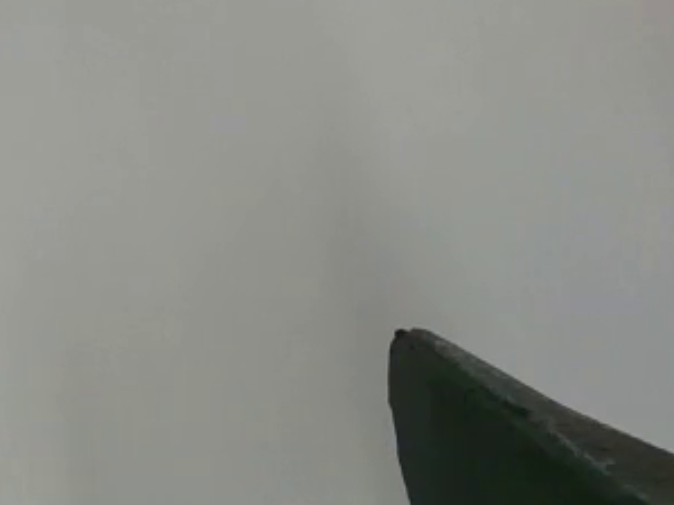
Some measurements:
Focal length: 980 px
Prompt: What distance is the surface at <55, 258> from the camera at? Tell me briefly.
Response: Estimated at 15.0 in.

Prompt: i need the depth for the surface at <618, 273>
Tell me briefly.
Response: Its depth is about 13.0 in.

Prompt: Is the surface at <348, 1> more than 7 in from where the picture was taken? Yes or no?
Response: yes

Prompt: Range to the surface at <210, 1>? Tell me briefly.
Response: Looks like 15.7 in.

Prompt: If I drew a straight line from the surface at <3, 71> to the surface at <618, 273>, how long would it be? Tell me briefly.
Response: Close to 10.4 in.

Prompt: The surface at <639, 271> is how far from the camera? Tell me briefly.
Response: The depth is 13.0 in.

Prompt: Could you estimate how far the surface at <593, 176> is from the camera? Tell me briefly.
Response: Roughly 13.4 in from the viewpoint.

